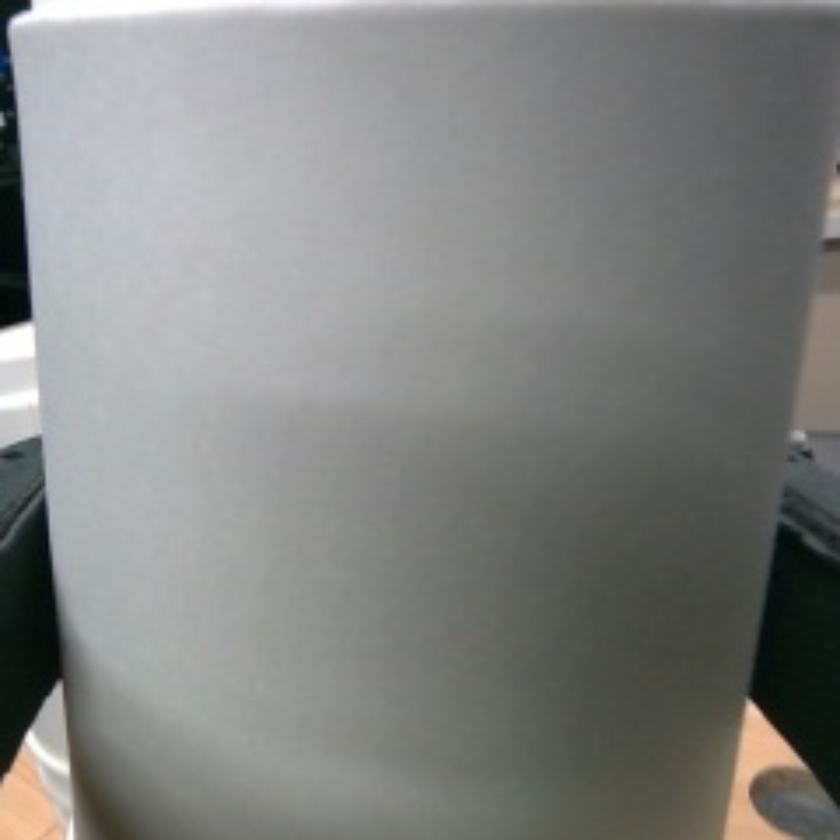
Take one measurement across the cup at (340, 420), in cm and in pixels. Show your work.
Real size ≈ 6.4 cm
Edge pixels: (43, 420), (789, 420)
Apparent size = 789 - 43 = 746 px
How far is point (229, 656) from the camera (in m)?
0.061
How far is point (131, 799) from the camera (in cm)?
7.0
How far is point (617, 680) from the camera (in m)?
0.061
